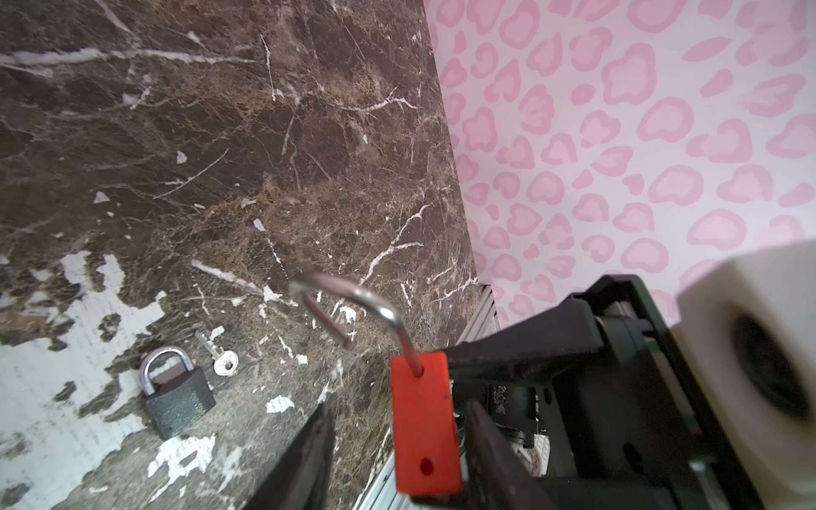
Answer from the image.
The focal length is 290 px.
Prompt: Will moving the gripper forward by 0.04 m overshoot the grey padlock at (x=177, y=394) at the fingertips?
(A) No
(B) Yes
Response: A

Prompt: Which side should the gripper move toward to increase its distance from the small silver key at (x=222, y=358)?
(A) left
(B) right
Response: B

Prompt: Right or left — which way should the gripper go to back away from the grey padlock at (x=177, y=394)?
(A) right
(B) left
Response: A

